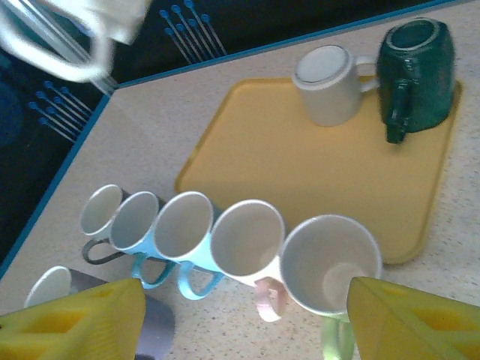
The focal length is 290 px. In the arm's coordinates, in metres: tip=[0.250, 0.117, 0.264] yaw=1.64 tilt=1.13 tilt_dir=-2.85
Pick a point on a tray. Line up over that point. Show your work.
Tray: at (262, 150)
Spot straight below the gripper: (346, 348)
Error right in the image ≈ -0.084 m
Error up in the image ≈ 0.292 m
Image right, in the arm's axes = (cos(yaw), sin(yaw)) = (cos(1.64), sin(1.64)) = (-0.069, 0.998)
Image up, in the arm's axes = (-sin(yaw), cos(yaw)) = (-0.998, -0.069)
Move = error right × image right + error up × image up = -0.084 × (-0.069, 0.998) + 0.292 × (-0.998, -0.069) = (-0.286, -0.104) m
Goal = tip + move = (0.250, 0.117) + (-0.286, -0.104) = (-0.036, 0.013) m
Length of the move = √((-0.286)² + (-0.104)²) = 0.304 m
Already lined up (within 0.02 m)? 0.304 ≥ 0.02, so no
